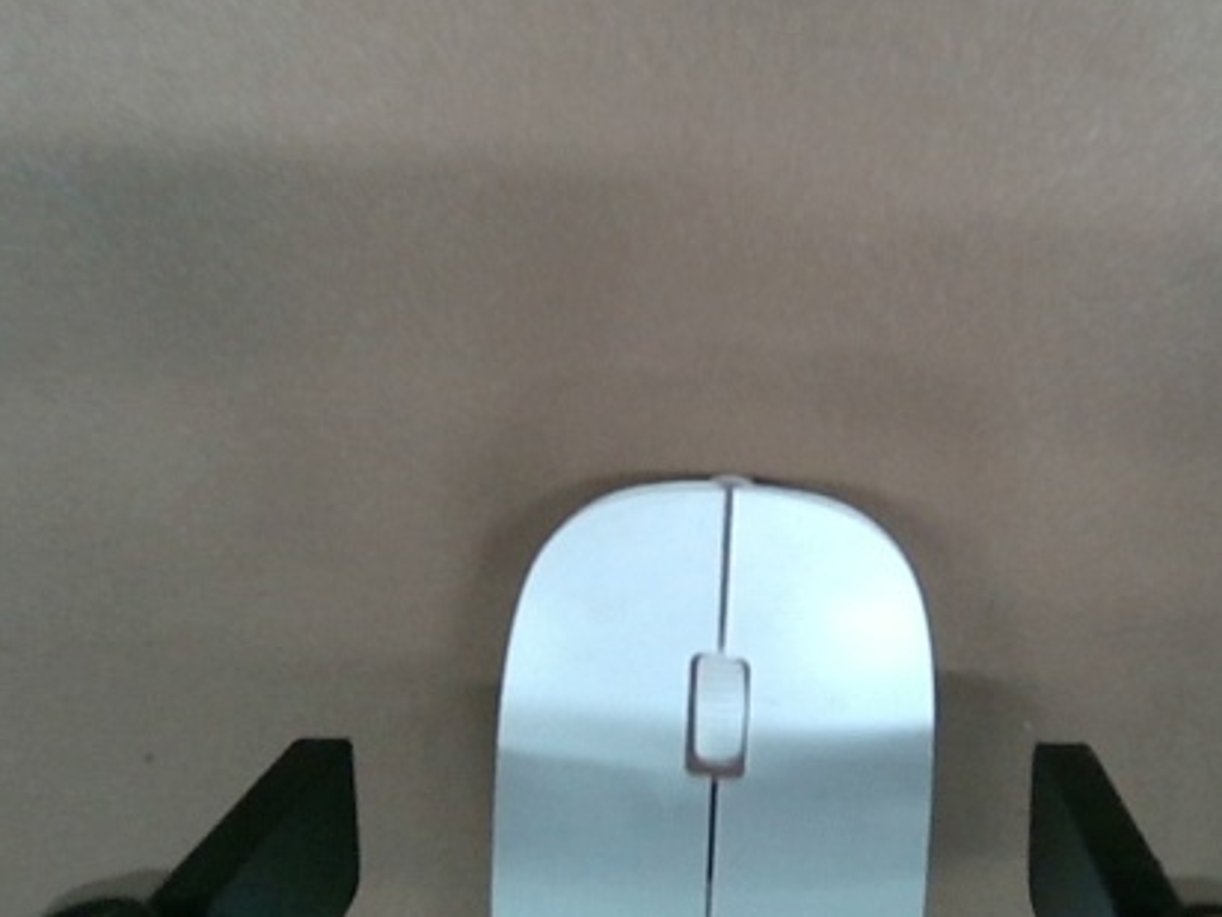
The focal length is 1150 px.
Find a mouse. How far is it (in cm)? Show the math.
Position in the image: (713, 776)
Edge pixels: (496, 776), (929, 776)
Apparent span = 929 − 496 = 433 px
True span ≈ 5.5 cm
Distance = focal length × true span / apparent span = 1150 × 5.5 / 433 = 14.6 cm
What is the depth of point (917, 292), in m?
0.15
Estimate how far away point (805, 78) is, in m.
0.15
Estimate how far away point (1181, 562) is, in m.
0.16
